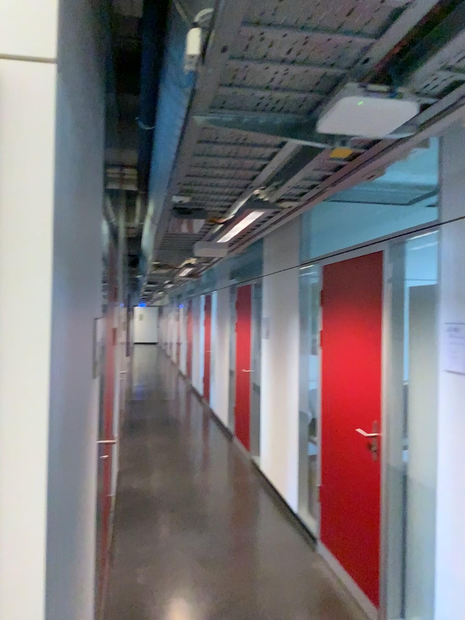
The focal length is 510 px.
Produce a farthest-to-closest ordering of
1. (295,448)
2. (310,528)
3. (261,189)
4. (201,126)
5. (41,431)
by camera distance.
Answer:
(295,448) → (310,528) → (261,189) → (201,126) → (41,431)

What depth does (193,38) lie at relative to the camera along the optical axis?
131 centimetres

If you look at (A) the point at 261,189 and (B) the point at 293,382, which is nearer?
(A) the point at 261,189

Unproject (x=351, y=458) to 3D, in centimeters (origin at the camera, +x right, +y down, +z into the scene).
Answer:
(74, 96, 319)

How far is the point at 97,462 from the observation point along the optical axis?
2.88 m

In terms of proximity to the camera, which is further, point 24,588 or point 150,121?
point 150,121

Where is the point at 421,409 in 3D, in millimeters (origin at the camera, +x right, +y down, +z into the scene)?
(962, 537, 2607)

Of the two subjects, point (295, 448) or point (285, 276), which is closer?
point (295, 448)

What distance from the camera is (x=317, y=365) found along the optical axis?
152 inches

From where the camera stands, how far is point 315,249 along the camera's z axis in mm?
4297

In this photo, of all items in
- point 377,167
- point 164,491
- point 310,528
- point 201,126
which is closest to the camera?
point 201,126

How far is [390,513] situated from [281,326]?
217 centimetres

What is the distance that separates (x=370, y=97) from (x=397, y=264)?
1578 millimetres

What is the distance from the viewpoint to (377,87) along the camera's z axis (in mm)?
1399

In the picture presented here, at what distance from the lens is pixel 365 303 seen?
3.05m

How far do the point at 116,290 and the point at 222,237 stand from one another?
0.88 m

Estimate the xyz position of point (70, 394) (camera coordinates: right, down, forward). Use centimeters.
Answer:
(-37, 21, 117)

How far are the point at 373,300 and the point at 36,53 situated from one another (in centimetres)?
241

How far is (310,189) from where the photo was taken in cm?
239

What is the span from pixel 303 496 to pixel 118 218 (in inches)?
104

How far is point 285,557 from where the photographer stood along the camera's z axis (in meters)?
3.68

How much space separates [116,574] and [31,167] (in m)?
3.22

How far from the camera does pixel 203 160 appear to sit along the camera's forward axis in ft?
6.63
